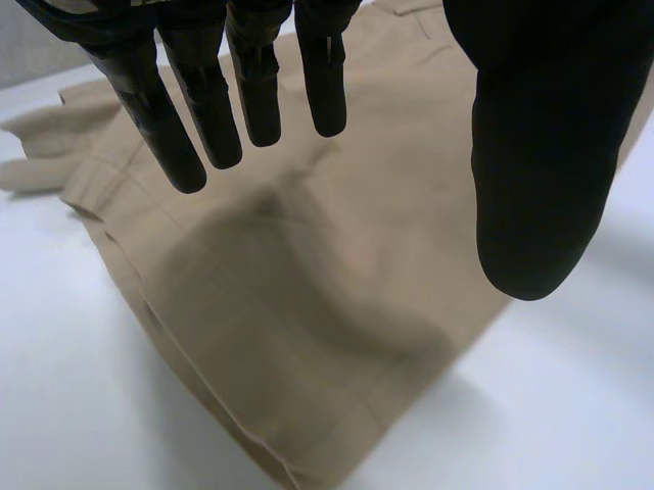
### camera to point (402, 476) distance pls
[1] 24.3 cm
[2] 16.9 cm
[1] 24.3 cm

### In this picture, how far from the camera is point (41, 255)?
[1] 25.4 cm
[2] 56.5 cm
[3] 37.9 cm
[3] 37.9 cm

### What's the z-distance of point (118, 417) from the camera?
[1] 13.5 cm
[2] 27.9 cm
[2] 27.9 cm

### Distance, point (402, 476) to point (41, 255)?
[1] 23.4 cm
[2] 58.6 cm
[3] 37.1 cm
[3] 37.1 cm

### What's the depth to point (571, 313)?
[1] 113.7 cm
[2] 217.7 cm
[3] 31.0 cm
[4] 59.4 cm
[3] 31.0 cm

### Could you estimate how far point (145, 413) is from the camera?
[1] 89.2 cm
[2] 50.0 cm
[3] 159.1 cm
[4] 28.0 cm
[4] 28.0 cm

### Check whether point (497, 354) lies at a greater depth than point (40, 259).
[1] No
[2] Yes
[1] No

